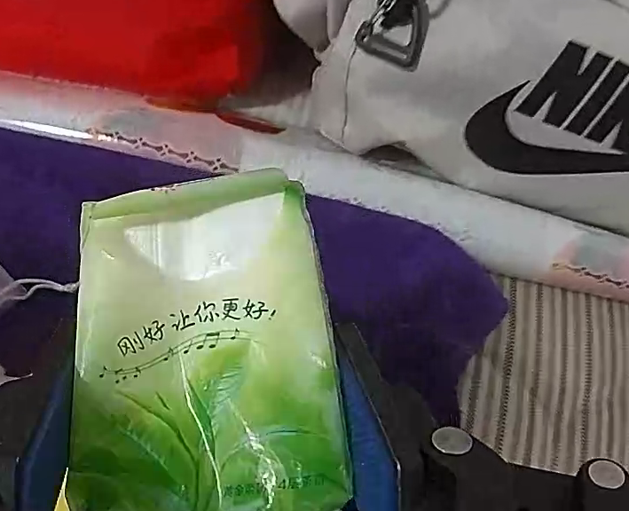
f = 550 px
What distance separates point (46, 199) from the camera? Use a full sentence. Looking through the camera, point (46, 199) is about 0.255 m away.
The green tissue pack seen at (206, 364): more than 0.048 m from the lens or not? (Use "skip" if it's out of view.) yep
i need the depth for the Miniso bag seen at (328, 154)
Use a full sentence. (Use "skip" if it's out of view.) skip
